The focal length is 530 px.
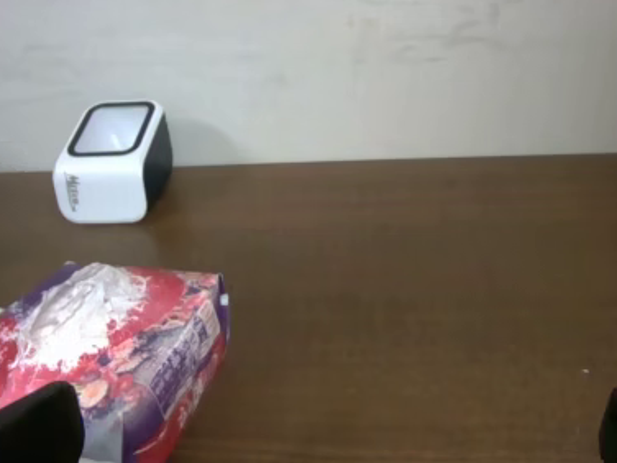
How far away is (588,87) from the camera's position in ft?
1.832

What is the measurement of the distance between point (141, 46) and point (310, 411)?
450mm

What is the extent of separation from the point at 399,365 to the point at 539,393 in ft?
0.275

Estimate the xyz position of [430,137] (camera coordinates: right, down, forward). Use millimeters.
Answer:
(142, -109, 606)

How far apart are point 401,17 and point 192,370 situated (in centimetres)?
42.2

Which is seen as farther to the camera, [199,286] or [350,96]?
[350,96]

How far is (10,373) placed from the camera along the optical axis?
271mm

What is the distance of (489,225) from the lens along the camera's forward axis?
473mm

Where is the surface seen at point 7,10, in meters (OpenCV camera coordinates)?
(-0.324, -0.238, 0.582)

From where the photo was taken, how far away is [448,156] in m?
0.616

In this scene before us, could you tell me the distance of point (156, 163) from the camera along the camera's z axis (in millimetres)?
560

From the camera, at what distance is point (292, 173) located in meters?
0.610

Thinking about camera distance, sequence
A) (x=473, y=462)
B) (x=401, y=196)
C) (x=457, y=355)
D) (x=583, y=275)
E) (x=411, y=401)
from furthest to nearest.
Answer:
1. (x=401, y=196)
2. (x=583, y=275)
3. (x=457, y=355)
4. (x=411, y=401)
5. (x=473, y=462)

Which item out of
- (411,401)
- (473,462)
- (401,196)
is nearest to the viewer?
(473,462)

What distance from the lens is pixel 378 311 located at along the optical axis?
1.266ft

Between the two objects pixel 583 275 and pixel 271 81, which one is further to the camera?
pixel 271 81

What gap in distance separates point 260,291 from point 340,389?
0.121 metres

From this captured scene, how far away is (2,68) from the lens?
616 mm

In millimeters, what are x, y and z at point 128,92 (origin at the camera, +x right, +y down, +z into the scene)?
(-204, -159, 616)

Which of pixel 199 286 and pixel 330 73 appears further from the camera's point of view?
pixel 330 73

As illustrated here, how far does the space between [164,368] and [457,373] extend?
174 mm

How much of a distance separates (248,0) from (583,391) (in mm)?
471

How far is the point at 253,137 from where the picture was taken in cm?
62.8
